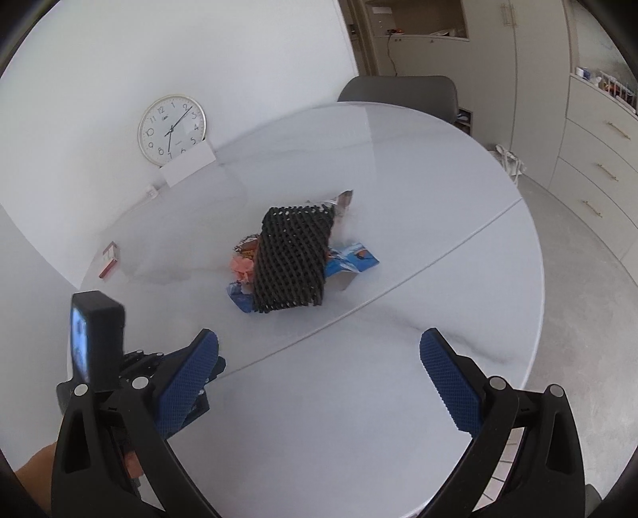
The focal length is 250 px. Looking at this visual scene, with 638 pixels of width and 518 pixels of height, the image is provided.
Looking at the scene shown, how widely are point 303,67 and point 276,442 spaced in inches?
40.68

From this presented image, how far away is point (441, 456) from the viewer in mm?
159

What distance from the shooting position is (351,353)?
9.98 inches

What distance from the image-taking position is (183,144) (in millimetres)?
662

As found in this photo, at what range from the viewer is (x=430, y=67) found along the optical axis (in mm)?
1439

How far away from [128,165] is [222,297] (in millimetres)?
731

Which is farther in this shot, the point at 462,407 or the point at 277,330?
the point at 277,330

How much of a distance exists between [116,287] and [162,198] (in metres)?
0.35

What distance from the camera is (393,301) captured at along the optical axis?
27.7 cm

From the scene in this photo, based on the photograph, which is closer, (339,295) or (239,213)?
(339,295)

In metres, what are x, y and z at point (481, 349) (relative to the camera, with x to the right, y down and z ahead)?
(0.176, 0.094, 0.211)

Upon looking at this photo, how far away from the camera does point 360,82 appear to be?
0.76 metres

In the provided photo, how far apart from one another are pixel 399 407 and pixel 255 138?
0.82 meters

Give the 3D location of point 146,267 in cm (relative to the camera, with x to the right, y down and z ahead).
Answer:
(-39.6, 1.0, 46.5)

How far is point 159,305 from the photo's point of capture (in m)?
0.38

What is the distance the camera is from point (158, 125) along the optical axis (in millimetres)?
596

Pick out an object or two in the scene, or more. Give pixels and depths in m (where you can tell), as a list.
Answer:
- grey chair (399,90): 0.671 m
- black foam mesh (293,259)

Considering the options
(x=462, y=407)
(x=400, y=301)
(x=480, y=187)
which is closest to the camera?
(x=462, y=407)
